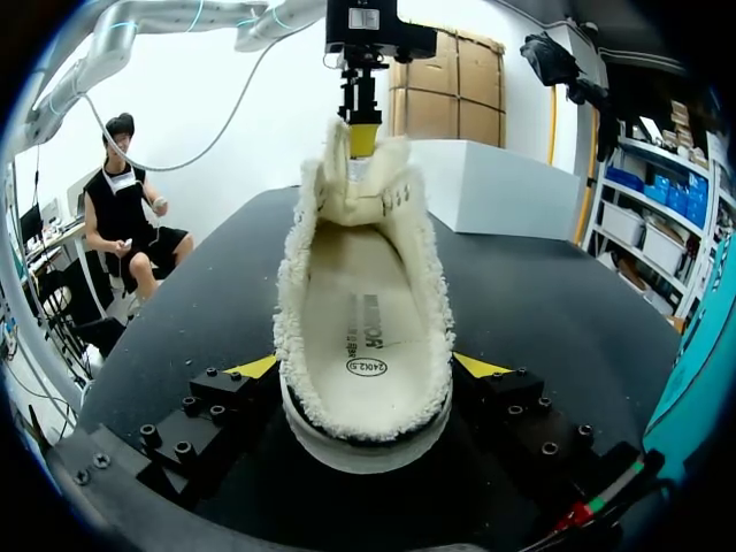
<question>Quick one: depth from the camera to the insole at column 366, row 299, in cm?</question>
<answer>14.7 cm</answer>
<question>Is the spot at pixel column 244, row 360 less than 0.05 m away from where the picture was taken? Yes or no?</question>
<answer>No</answer>
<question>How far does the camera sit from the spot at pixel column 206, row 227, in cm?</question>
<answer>145.4 cm</answer>
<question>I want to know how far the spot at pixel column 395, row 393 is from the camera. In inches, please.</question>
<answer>3.3 in</answer>
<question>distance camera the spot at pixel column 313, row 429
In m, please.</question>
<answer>0.064 m</answer>
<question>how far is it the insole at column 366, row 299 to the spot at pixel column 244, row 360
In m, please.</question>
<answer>0.085 m</answer>
